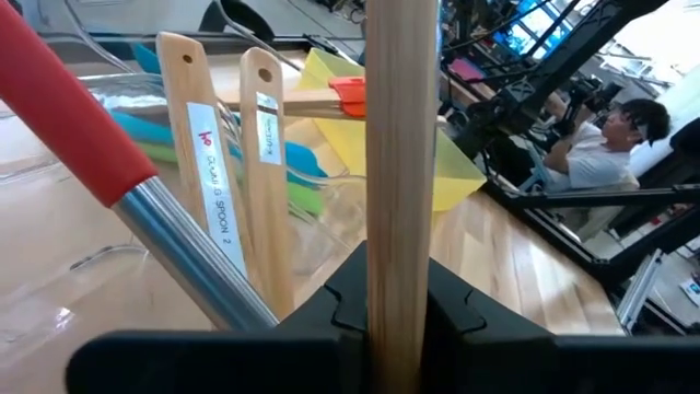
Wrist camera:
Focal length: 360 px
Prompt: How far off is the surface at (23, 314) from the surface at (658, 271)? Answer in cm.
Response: 86.3

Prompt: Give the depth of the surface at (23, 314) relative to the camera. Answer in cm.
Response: 17.0

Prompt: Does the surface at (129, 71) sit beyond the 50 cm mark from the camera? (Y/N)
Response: N

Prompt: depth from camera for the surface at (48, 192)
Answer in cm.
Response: 21.8

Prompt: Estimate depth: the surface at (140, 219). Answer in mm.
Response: 102

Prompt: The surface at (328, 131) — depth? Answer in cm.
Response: 49.0

